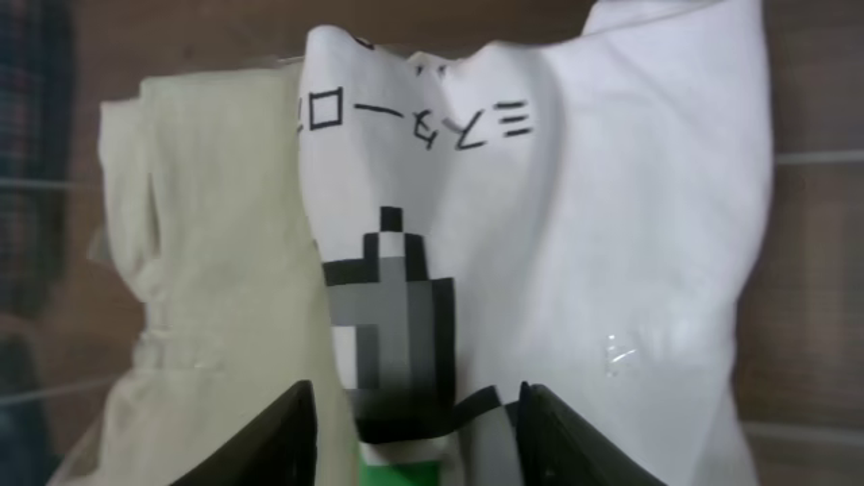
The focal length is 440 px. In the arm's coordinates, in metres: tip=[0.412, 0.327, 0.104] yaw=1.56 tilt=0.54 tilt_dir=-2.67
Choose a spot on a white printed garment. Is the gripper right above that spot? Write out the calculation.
White printed garment: at (535, 180)
Where the gripper would land: (493, 327)
Gap right in the picture ≈ 0.021 m
Gap up in the picture ≈ 0.054 m
Picture right, in the arm's axes = (cos(yaw), sin(yaw)) = (cos(1.56), sin(1.56)) = (0.011, 1.000)
Picture up, in the arm's axes = (-sin(yaw), cos(yaw)) = (-1.000, 0.011)
Move = gap right · picture right + gap up · picture up = 0.021 · (0.011, 1.000) + 0.054 · (-1.000, 0.011) = (-0.054, 0.022) m
New position = tip + move = (0.412, 0.327) + (-0.054, 0.022) = (0.358, 0.349) m
Length of the move = √((-0.054)² + 0.022²) = 0.058 m
Lined up (within 0.02 m)? 0.058 ≥ 0.02, so no
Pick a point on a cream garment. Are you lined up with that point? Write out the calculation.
Cream garment: at (213, 254)
Where the gripper would land: (493, 327)
Gap right in the picture ≈ -0.093 m
Gap up in the picture ≈ 0.032 m
Picture right, in the arm's axes = (cos(yaw), sin(yaw)) = (cos(1.56), sin(1.56)) = (0.011, 1.000)
Picture up, in the arm's axes = (-sin(yaw), cos(yaw)) = (-1.000, 0.011)
Move = gap right · picture right + gap up · picture up = -0.093 · (0.011, 1.000) + 0.032 · (-1.000, 0.011) = (-0.033, -0.093) m
New position = tip + move = (0.412, 0.327) + (-0.033, -0.093) = (0.379, 0.234) m
Length of the move = √((-0.033)² + (-0.093)²) = 0.099 m
Lined up (within 0.02 m)? 0.099 ≥ 0.02, so no
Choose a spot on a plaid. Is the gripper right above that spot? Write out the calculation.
Plaid: at (34, 22)
Where the gripper would land: (493, 327)
Gap right in the picture ≈ -0.295 m
Gap up in the picture ≈ 0.183 m
Picture right, in the arm's axes = (cos(yaw), sin(yaw)) = (cos(1.56), sin(1.56)) = (0.011, 1.000)
Picture up, in the arm's axes = (-sin(yaw), cos(yaw)) = (-1.000, 0.011)
Move = gap right · picture right + gap up · picture up = -0.295 · (0.011, 1.000) + 0.183 · (-1.000, 0.011) = (-0.186, -0.293) m
New position = tip + move = (0.412, 0.327) + (-0.186, -0.293) = (0.226, 0.034) m
Length of the move = √((-0.186)² + (-0.293)²) = 0.347 m
Lined up (within 0.02 m)? 0.347 ≥ 0.02, so no
